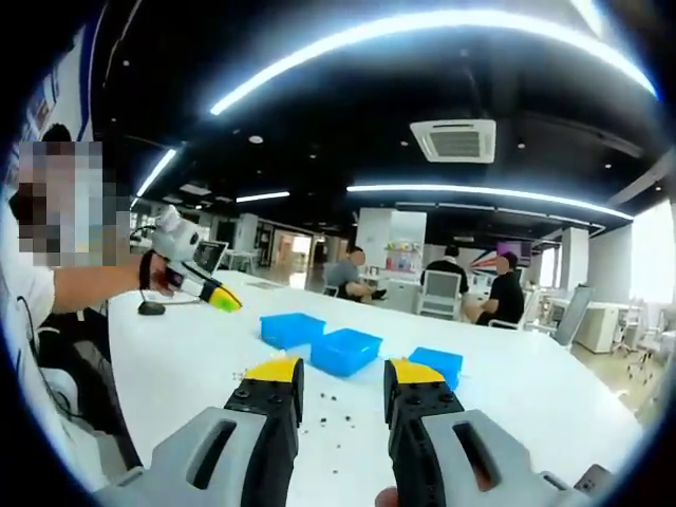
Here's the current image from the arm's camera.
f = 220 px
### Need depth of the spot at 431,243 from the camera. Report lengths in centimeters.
503.8 cm.

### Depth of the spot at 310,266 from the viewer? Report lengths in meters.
4.683 m.

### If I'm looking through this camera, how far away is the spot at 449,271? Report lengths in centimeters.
249.8 cm.

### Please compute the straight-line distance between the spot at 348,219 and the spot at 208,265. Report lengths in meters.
4.229 m.

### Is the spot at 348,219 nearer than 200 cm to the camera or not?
No.

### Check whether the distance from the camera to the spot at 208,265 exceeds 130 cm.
No.

